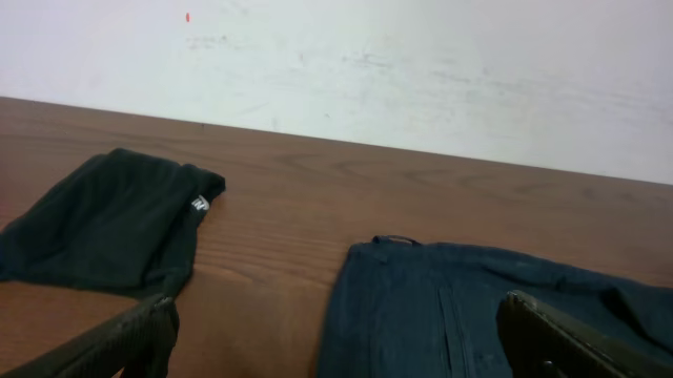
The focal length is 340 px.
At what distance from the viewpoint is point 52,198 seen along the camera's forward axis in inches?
12.07

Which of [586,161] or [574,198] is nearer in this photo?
[574,198]

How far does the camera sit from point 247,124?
0.580m

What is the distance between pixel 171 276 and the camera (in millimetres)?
291

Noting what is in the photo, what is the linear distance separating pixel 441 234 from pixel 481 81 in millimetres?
290

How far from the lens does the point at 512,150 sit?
2.060 ft

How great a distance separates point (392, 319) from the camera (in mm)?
286

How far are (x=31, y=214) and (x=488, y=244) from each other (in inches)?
18.53

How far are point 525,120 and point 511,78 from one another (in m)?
0.085

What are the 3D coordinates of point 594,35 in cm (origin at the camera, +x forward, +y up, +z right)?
(52.7, 24.2, 39.7)

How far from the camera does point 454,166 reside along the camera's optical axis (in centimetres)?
59.7

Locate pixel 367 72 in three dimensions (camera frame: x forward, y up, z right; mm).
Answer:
(542, 186, 44)

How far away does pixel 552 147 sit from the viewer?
62.7cm

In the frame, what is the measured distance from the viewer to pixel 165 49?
51.3 centimetres

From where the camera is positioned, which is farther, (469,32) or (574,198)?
(574,198)

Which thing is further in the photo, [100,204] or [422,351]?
[100,204]

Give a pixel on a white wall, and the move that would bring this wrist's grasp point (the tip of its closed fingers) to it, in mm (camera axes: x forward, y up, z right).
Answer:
(422, 63), offset (442, 234, 131)

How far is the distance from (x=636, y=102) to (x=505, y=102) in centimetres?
23.5
